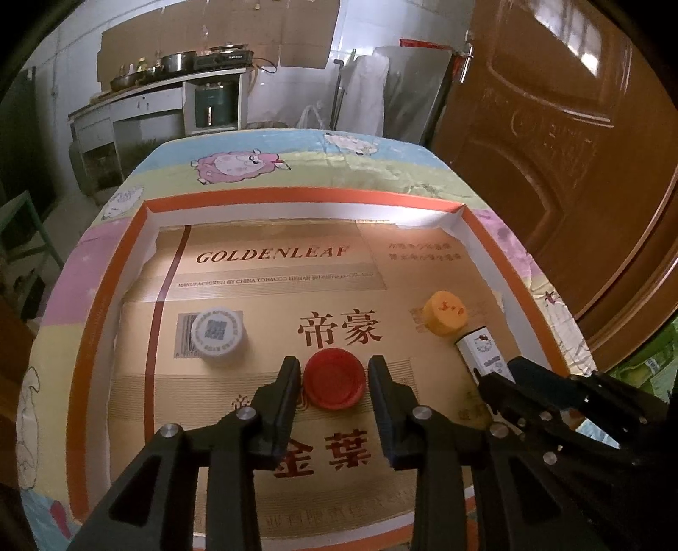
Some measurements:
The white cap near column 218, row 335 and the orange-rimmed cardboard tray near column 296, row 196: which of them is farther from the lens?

the orange-rimmed cardboard tray

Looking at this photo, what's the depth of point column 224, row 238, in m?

around 0.187m

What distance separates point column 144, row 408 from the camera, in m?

around 0.100m

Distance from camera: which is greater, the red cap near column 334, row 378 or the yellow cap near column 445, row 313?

the yellow cap

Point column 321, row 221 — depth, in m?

around 0.216m

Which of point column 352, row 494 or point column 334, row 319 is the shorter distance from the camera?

point column 352, row 494

